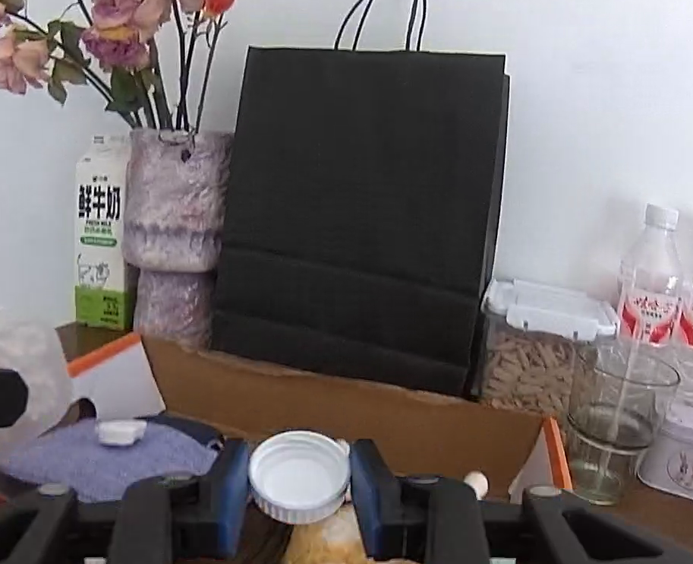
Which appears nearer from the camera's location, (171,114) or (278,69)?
(278,69)

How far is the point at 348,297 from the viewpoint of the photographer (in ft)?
1.677

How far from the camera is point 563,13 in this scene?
499 millimetres

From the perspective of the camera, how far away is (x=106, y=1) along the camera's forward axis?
42.6 centimetres

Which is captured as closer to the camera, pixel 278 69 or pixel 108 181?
pixel 278 69

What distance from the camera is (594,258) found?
0.533 metres

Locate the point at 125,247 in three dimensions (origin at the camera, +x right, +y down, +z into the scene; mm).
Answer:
(-241, -40, 586)

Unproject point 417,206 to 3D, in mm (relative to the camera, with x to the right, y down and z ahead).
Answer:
(61, -64, 473)

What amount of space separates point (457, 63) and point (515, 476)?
327 mm

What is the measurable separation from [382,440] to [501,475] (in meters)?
0.093

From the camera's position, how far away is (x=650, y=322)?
1.517 feet

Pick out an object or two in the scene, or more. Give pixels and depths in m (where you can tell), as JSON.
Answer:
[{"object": "cardboard box", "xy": [344, 394], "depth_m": 0.404}, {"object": "black paper bag", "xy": [359, 212], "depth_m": 0.497}, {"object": "purple cloth", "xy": [116, 455], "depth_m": 0.282}, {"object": "white bottle cap", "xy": [300, 476]}]

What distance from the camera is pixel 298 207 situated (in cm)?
51.7

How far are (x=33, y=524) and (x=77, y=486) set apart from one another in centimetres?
21.0

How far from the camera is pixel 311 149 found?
1.660 ft

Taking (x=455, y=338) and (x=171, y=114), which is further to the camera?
(x=171, y=114)

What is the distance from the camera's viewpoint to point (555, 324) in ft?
1.444

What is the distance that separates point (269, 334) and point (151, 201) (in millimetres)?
185
